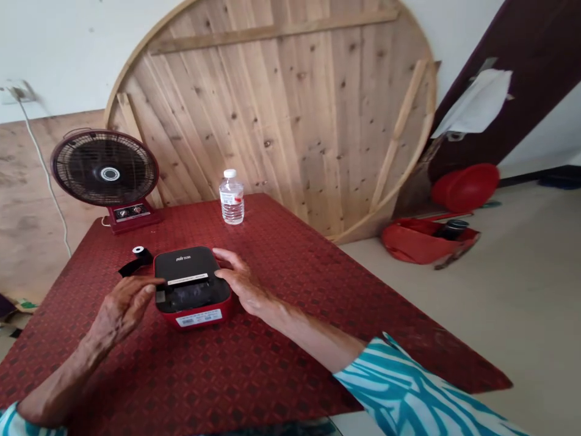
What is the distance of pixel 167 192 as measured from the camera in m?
0.759

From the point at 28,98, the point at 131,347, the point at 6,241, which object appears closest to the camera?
the point at 131,347

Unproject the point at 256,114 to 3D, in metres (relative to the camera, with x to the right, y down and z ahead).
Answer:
(-0.123, -0.548, 0.817)

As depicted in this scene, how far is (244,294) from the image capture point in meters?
0.288

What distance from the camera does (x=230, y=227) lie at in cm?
61.2

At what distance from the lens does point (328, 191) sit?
1296mm

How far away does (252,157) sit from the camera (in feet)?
3.010

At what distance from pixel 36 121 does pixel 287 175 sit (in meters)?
1.082

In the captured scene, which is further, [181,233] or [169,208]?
[169,208]

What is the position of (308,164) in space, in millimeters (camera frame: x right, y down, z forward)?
(77, -347, 1114)

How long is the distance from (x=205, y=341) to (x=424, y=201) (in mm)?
2302

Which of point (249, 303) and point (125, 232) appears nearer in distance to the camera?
point (249, 303)

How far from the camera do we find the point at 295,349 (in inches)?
13.53

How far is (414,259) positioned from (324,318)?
1449 mm

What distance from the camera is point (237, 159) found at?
87.1 cm

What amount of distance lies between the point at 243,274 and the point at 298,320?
9.6 cm

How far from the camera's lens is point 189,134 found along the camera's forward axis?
69.8cm

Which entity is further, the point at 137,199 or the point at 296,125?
the point at 296,125

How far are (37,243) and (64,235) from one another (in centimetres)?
19.1

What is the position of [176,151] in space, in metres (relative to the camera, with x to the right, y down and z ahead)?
(-0.428, -0.369, 0.707)

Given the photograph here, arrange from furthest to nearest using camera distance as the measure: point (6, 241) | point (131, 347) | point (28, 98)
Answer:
point (6, 241), point (28, 98), point (131, 347)

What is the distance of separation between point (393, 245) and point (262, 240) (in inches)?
52.21

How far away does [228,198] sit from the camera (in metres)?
0.537
